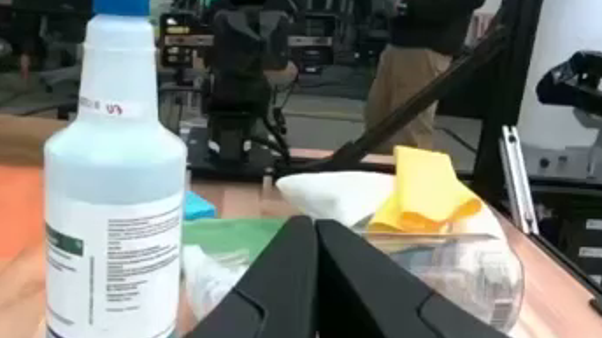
Estimate how far from the lens the point at [453, 197] is. I need it in millimeters. Leave out the unit.
584
Could you estimate how far the point at [592, 20] is from the camera in millimeters? Leave out the unit.
4284
please estimate depth for the point at [576, 195]
I need it in millimeters. Leave out the unit.
822
what is distance of the point at [278, 146] to the camera
I need it in millimeters. Leave out the unit.
788
For this image, is the point at [232, 107] less than 300 millimeters away from the camera? Return a boolean.
False
Compute the depth of the point at [422, 195] in camera coordinates. I need it in millimeters. Leave out the unit.
576
How far into the scene is the point at [97, 30], counting from the camera in millimeters? Leave out the unit.
314
